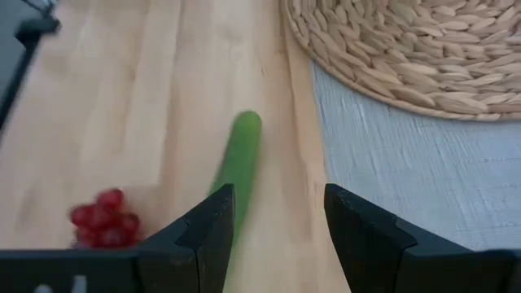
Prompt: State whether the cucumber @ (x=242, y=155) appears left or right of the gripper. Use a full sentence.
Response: From the hand's current position, the cucumber @ (x=242, y=155) is to the left.

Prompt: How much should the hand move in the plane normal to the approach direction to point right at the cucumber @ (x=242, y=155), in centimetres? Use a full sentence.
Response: It's 2.4cm to the left and 2.9cm down in the gripper's frame.

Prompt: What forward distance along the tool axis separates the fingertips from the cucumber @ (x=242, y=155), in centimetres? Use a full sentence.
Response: The fingertips would come level with the cucumber @ (x=242, y=155) after a forward move of 11.4cm.

